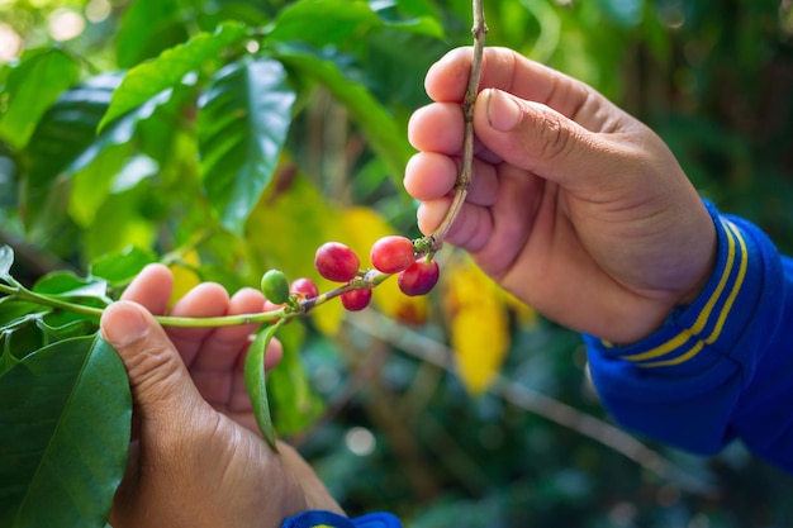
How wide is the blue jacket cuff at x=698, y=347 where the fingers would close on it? 4.0 inches
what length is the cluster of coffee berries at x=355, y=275 2.6 inches
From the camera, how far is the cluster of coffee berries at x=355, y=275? 16.0 inches
